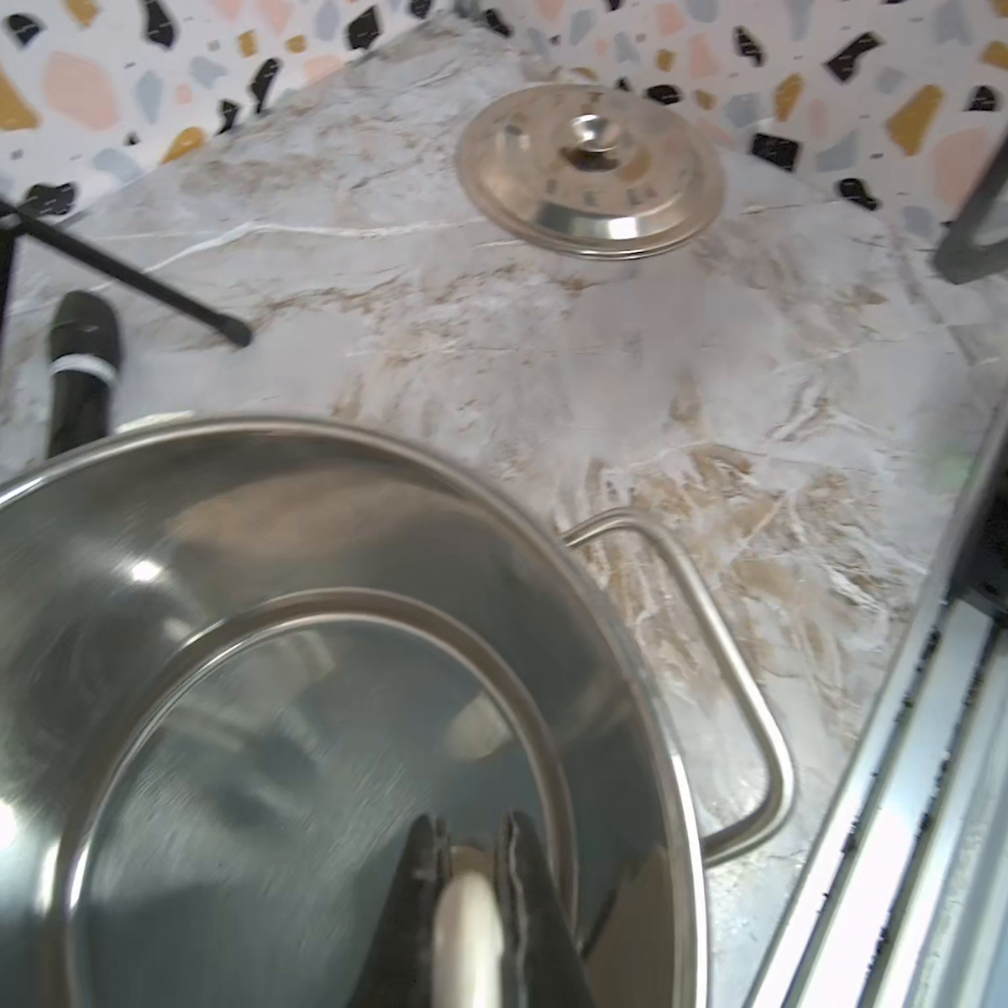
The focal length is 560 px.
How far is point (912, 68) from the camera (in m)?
0.531
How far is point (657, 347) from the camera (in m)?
0.462
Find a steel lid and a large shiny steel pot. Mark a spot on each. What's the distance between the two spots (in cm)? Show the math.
Steel lid: at (584, 165), depth ≈ 54.2 cm
Large shiny steel pot: at (80, 779), depth ≈ 27.5 cm
Difference in the image plane ≈ 52.9 cm
Depth difference = 54.2 - 27.5 = 26.7 cm
Total distance = sqrt(difference in the image plane^2 + depth difference^2) = sqrt(52.9^2 + 26.7^2) = 59.3 cm
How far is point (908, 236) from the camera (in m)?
0.545
